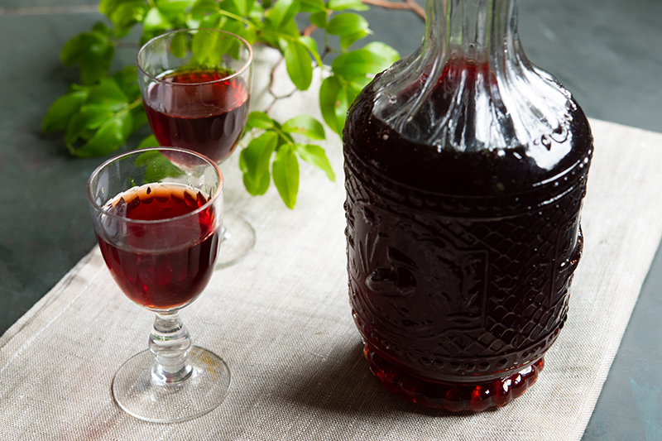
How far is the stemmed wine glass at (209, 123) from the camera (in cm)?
72.9
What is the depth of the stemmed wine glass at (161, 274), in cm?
65.3
